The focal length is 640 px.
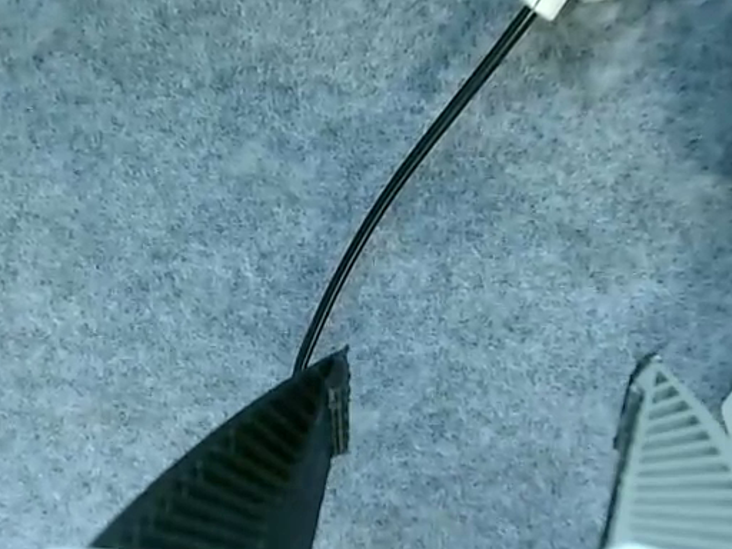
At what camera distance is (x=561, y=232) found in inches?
6.55

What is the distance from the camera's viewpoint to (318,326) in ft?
0.60

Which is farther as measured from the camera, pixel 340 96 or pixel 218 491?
pixel 340 96

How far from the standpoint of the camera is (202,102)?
0.18 metres

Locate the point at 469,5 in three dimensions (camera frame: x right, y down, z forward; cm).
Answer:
(2.5, -6.6, 16.0)

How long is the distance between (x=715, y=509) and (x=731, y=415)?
9.1 centimetres

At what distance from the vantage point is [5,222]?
8.43 inches

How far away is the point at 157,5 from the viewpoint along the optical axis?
0.18 m

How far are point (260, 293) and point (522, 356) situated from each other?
0.08 meters

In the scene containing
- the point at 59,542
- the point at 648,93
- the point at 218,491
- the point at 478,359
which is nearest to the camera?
the point at 218,491

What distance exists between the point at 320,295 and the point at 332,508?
0.232ft

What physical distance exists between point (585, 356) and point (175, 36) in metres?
0.14

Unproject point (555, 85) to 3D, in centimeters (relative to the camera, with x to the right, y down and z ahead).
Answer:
(4.6, -4.6, 15.9)

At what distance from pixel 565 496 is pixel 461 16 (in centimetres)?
13.4

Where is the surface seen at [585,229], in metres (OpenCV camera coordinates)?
(0.056, -0.012, 0.165)

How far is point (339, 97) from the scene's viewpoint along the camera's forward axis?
17.4 cm

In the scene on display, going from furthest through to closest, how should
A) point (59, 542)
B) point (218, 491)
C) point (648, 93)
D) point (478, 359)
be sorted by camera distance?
point (59, 542) → point (478, 359) → point (648, 93) → point (218, 491)

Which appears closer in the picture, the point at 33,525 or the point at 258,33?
the point at 258,33

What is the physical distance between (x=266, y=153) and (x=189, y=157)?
25 mm

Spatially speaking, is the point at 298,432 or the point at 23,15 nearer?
the point at 298,432

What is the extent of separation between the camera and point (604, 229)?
0.536 feet

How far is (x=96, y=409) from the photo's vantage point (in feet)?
0.73

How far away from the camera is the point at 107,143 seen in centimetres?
19.7
